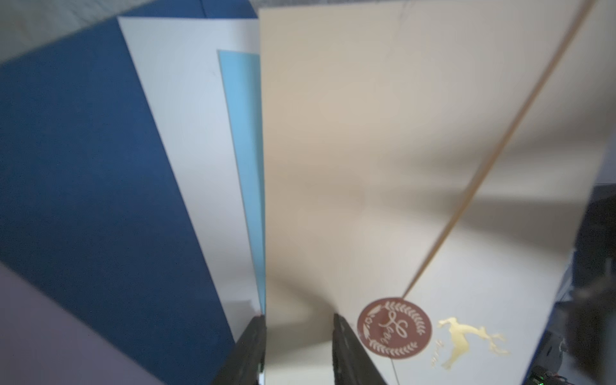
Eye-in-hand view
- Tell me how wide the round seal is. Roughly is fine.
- 0.04 metres
